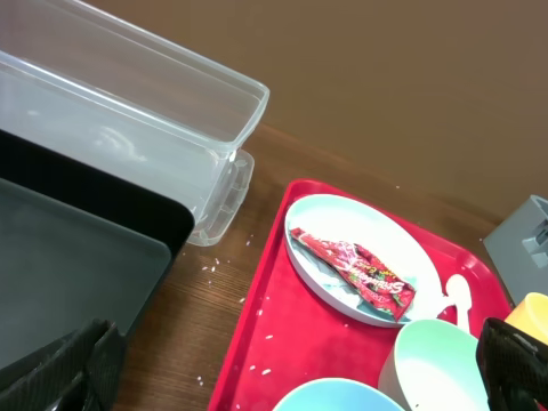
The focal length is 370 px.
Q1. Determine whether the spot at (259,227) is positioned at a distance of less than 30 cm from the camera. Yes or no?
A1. No.

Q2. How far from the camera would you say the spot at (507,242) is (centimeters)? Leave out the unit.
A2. 51.8

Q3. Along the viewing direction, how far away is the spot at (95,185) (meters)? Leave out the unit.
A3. 0.307

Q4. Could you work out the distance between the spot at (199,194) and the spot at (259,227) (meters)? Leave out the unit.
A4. 0.071

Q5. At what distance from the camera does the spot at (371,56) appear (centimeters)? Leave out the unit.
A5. 52.9

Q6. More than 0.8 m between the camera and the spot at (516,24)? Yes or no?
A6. No.

